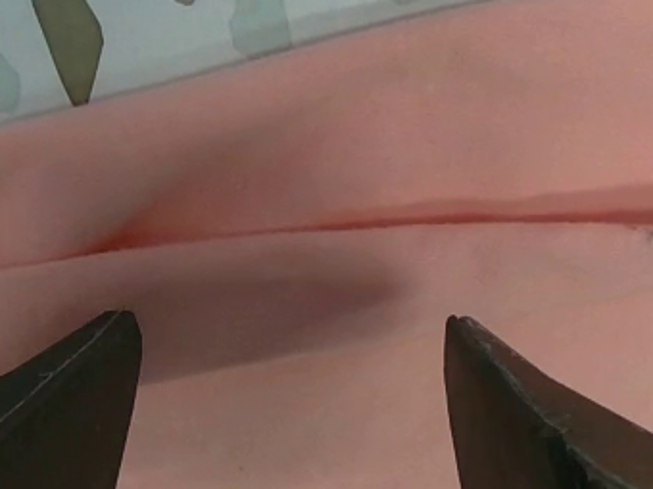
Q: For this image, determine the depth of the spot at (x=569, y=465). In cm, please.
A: 7.8
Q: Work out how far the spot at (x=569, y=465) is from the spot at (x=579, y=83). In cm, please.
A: 12.1
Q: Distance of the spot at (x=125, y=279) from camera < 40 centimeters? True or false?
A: True
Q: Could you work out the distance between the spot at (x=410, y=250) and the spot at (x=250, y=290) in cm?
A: 3.8
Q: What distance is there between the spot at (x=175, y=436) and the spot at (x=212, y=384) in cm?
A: 1.6
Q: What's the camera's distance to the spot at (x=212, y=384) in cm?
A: 18.0
